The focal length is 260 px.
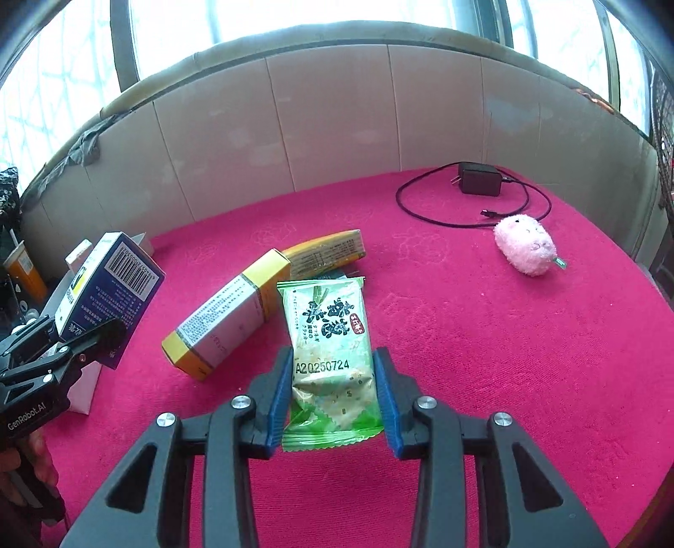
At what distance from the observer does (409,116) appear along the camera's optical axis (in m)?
0.373

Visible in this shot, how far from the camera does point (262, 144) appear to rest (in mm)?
370

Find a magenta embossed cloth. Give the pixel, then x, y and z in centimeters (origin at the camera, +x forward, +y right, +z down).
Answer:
[505,379], at (15.0, 12.5, 6.7)

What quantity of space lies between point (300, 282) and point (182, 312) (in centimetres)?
19.1

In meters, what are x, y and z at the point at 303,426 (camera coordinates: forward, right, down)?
(0.102, -0.013, 0.061)

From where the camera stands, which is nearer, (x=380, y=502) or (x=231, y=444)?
(x=231, y=444)

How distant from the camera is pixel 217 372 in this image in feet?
0.639

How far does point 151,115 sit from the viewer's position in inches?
11.06

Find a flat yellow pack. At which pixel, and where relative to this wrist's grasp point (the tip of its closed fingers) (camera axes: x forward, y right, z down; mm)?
(329, 252), offset (97, -5, -66)

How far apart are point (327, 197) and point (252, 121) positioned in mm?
179

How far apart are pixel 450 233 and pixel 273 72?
0.353m

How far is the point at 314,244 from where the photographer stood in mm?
225

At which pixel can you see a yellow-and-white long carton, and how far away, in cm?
(227, 324), 17.4 cm

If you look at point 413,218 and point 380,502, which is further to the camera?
point 413,218

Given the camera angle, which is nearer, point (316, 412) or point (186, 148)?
point (316, 412)

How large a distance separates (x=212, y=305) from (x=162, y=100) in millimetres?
384

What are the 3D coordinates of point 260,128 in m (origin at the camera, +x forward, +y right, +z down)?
(0.352, -0.118, -0.254)

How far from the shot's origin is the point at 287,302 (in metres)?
0.137

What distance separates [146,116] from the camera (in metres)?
0.279

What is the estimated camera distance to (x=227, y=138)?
35.0 centimetres

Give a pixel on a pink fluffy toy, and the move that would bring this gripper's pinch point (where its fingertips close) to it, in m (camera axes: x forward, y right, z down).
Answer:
(526, 249), offset (0.066, 0.181, -0.072)
